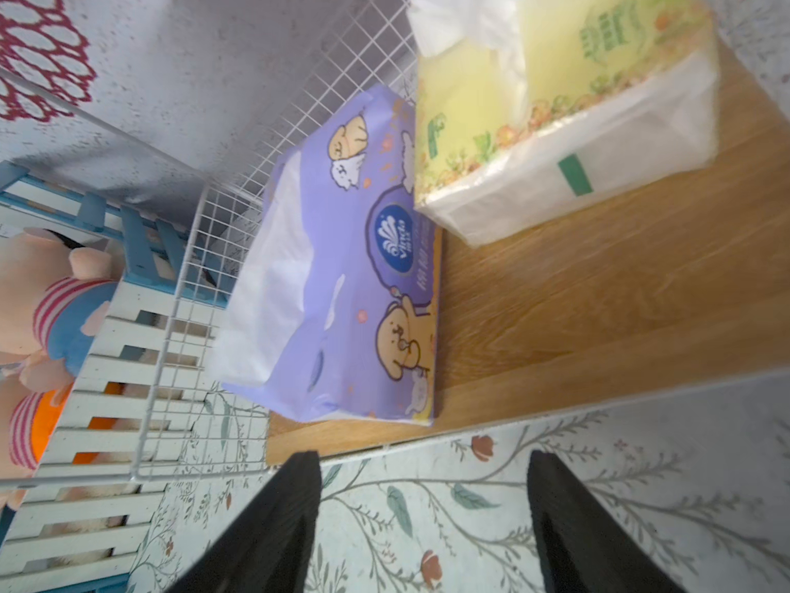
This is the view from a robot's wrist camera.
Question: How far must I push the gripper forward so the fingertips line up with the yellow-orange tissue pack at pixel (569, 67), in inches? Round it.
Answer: Approximately 2 inches.

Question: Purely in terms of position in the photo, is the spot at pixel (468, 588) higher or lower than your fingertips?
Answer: Lower.

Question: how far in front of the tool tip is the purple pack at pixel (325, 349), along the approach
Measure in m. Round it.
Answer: Approximately 0.04 meters.

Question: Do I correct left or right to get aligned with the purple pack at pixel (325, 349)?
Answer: Left.

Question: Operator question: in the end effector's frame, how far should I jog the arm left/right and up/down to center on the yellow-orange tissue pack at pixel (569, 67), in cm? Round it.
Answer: Right: 4 centimeters, up: 9 centimeters.

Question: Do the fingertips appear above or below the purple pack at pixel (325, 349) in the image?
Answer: Below.

